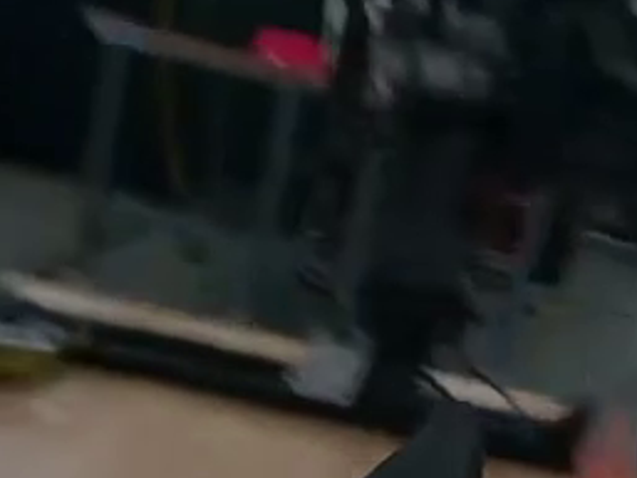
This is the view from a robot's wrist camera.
distance from the surface at <21, 48> to the surface at <87, 432> is roughly 4.25 m
Depth-wise, of the surface at <236, 365> and the surface at <87, 432>, the nearer is the surface at <87, 432>.
The image puts the surface at <16, 172> at a depth of 4.61 m.
